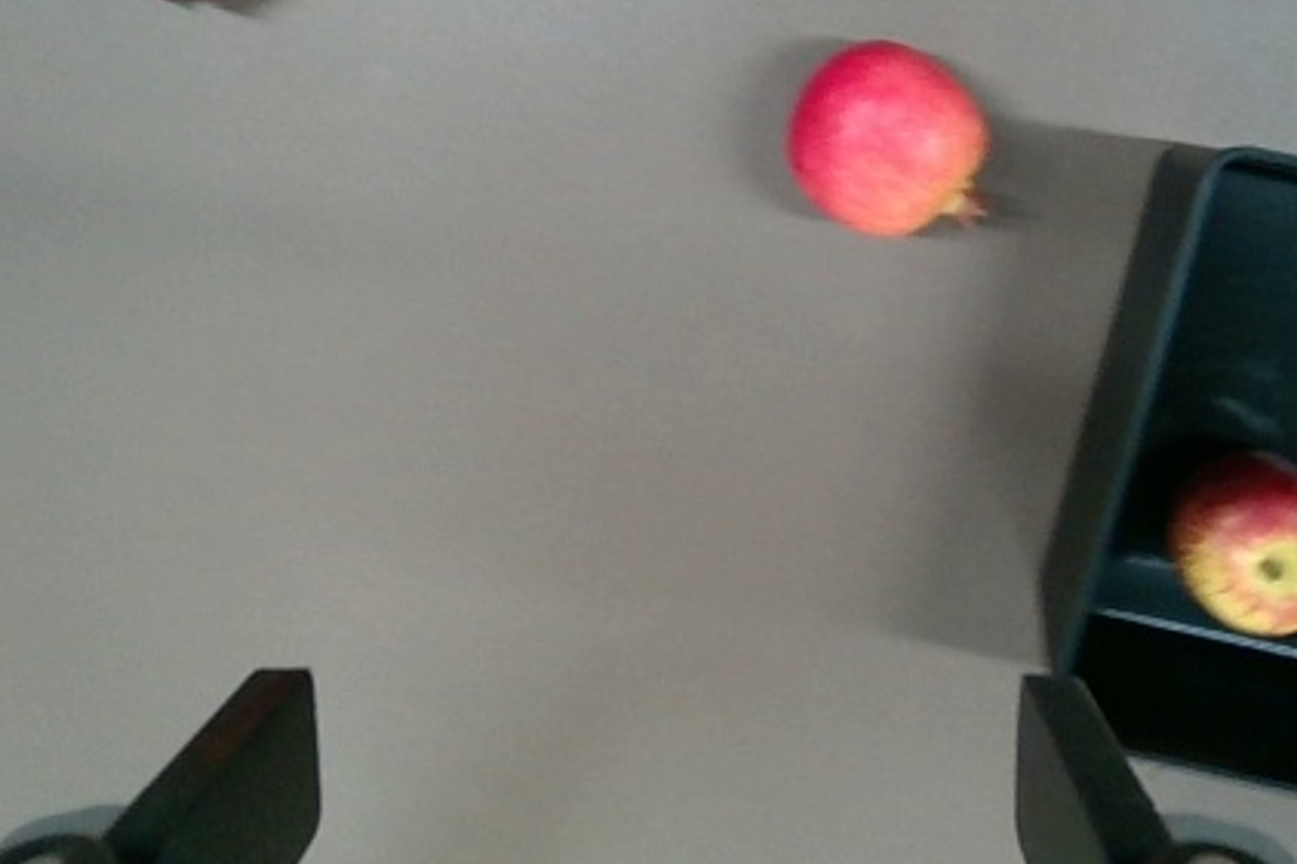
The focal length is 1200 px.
Input: Suppose someone at the camera is told the pinkish-red fruit at 886,136 is rightward of the apple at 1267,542. Were they told the truth?
A. yes
B. no
Output: B. no
Input: If this shot were printed on clear film and looked at from the front, would the pinkish-red fruit at 886,136 appear on the left or right of the apple?
A. right
B. left
Output: B. left
Input: Starting a slow upward pan at the bottom of the picture, which would a viewer see before the other: the pinkish-red fruit at 886,136 or the apple?
A. the pinkish-red fruit
B. the apple
Output: B. the apple
